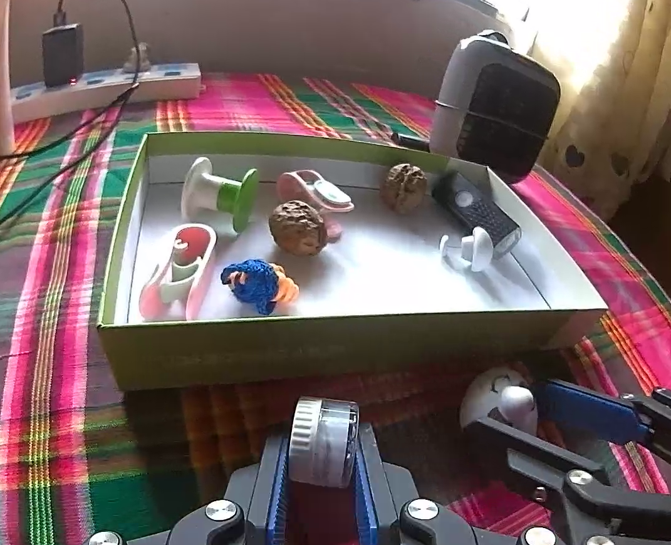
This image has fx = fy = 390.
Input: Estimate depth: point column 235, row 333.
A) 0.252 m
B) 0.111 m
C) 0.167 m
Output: B
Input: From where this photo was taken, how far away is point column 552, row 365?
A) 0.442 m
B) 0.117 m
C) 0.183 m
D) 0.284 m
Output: C
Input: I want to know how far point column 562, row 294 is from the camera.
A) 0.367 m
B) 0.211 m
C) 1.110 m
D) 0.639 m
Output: B
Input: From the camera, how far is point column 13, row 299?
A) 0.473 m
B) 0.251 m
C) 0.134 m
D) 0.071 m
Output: C
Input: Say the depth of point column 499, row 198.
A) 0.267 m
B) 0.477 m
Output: A
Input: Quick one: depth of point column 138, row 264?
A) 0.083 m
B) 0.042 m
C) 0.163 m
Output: C
